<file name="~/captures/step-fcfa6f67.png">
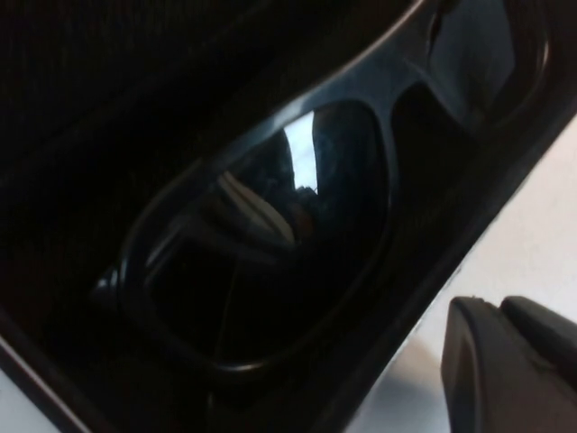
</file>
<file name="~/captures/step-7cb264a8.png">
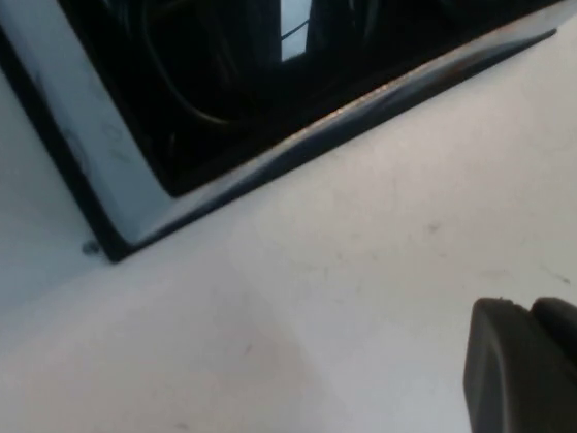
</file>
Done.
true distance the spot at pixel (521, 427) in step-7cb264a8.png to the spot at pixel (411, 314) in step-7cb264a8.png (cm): 9.5
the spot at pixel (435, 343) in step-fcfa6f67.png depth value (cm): 12.8
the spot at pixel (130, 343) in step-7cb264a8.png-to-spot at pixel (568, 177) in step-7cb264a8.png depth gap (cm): 7.2
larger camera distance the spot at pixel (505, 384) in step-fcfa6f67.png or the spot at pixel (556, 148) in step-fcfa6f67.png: spot at pixel (556, 148) in step-fcfa6f67.png
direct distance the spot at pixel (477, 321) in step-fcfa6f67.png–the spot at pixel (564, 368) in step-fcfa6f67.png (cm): 1.5
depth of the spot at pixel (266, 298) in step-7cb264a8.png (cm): 13.8
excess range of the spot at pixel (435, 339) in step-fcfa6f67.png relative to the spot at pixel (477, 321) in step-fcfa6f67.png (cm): 3.4
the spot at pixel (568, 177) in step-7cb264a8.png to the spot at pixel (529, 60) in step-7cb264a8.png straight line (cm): 3.9
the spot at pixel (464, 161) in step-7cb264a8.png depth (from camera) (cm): 17.7
